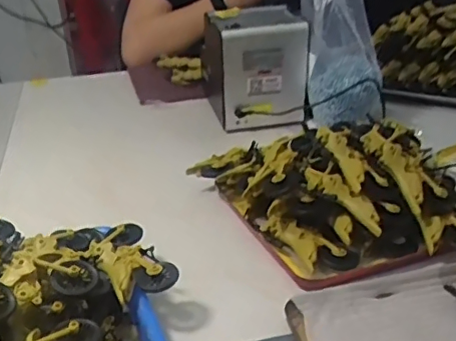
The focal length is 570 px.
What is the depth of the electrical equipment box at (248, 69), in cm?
85.1
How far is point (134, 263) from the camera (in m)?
0.522
